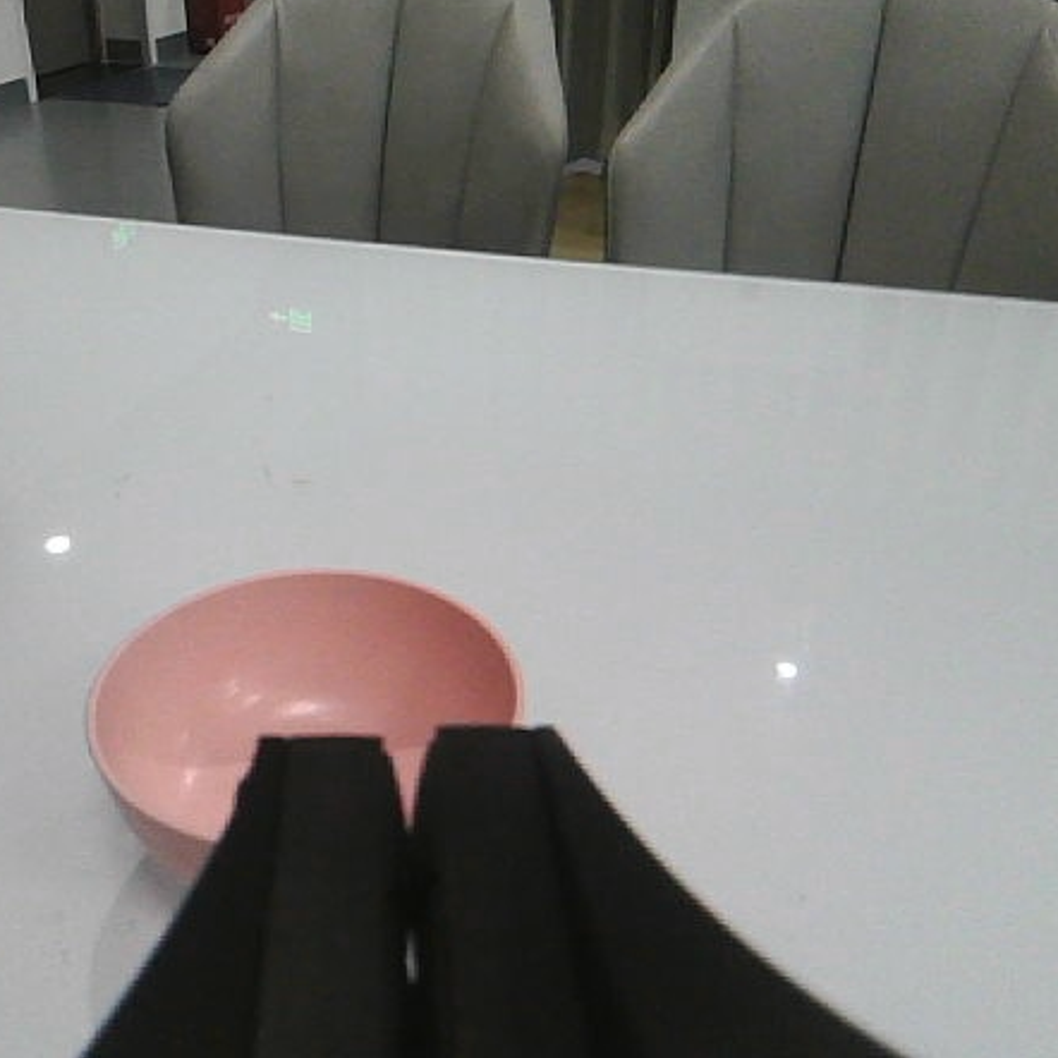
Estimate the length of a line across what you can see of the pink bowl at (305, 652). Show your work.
Physical span ≈ 13.3 cm
Edge pixels: (98, 765), (497, 636)
Apparent span = √((497 − 98)² + (765 − 636)²) = 419 px
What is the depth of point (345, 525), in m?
0.57
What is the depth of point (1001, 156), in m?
1.15
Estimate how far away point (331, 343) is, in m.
0.77
